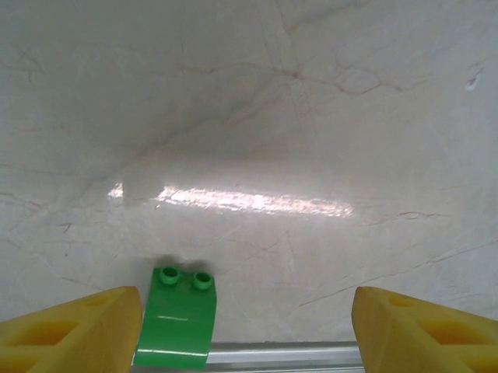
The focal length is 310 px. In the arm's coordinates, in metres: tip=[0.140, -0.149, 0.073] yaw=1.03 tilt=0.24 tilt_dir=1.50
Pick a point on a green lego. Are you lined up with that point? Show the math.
Green lego: at (180, 310)
Where the gripper would land: (219, 220)
Offset right in the image ≈ -0.021 m
Offset up in the image ≈ -0.035 m
Image right, in the arm's axes = (cos(yaw), sin(yaw)) = (cos(1.03), sin(1.03)) = (0.515, 0.857)
Image up, in the arm's axes = (-sin(yaw), cos(yaw)) = (-0.857, 0.515)
Move = offset right × image right + offset up × image up = -0.021 × (0.515, 0.857) + (-0.035) × (-0.857, 0.515) = (0.019, -0.036) m
Goal = tip + move = (0.140, -0.149) + (0.019, -0.036) = (0.159, -0.185) m
Length of the move = √(0.019² + (-0.036)²) = 0.041 m
Lined up (within 0.02 m)? 0.041 ≥ 0.02, so no
